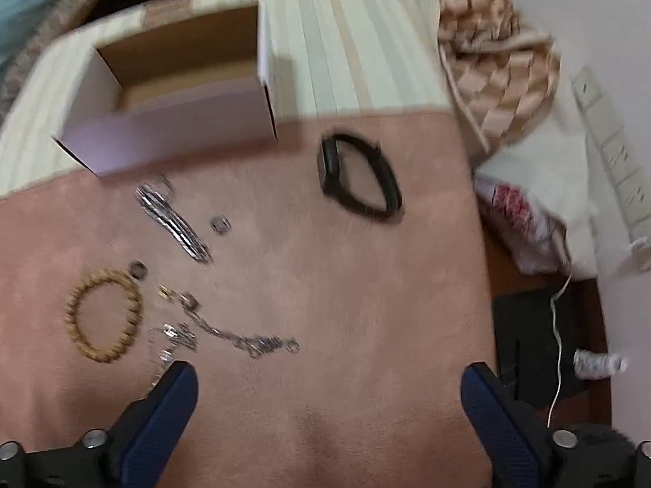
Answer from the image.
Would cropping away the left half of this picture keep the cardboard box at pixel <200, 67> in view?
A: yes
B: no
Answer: B
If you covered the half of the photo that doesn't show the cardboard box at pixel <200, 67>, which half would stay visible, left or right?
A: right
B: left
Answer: B
